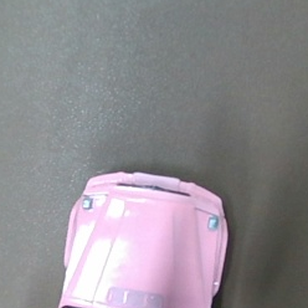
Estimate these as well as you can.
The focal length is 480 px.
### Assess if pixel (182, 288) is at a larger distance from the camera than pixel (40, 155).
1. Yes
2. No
2

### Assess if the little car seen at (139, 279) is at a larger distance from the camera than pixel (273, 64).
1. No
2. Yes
1

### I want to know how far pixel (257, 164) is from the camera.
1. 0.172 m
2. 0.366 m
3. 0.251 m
1

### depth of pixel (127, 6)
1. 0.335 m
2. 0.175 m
2

